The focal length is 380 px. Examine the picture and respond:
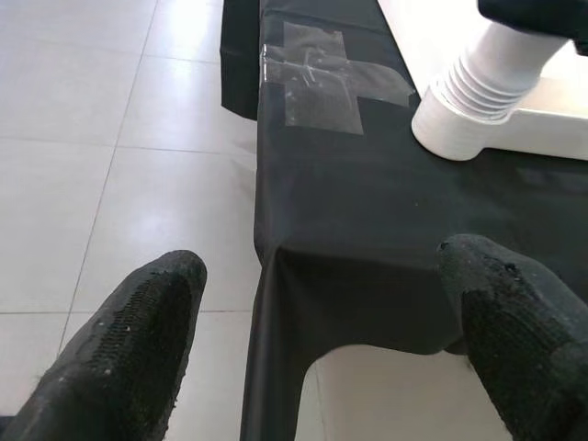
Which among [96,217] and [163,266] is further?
[96,217]

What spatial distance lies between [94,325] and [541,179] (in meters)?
0.332

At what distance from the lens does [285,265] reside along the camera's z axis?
225 mm

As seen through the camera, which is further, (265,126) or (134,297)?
(265,126)

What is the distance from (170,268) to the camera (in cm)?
8.6

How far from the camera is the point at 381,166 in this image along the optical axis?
276mm

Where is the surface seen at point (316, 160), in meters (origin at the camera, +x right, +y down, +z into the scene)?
(0.013, -0.044, 0.269)

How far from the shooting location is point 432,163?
0.947 feet

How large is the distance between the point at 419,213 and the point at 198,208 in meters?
0.814

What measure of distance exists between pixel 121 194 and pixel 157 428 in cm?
100.3

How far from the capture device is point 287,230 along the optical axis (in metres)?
0.229

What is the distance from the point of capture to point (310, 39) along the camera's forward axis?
0.376 m

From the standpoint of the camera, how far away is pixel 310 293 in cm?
23.8

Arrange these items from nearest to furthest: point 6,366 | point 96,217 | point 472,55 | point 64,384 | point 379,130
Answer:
point 64,384 < point 472,55 < point 379,130 < point 6,366 < point 96,217

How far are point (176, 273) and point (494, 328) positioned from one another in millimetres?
68

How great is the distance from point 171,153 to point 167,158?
23 mm

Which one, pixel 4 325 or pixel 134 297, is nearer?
pixel 134 297

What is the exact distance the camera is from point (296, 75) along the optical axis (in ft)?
1.091

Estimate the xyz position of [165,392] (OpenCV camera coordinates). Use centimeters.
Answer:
(-2.6, 3.4, 7.4)

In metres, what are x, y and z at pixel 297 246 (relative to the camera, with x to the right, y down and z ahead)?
(-0.001, 0.015, 0.224)

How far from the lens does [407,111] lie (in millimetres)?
324

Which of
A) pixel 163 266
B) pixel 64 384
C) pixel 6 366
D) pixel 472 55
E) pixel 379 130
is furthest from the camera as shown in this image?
pixel 6 366

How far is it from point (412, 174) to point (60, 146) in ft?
3.466
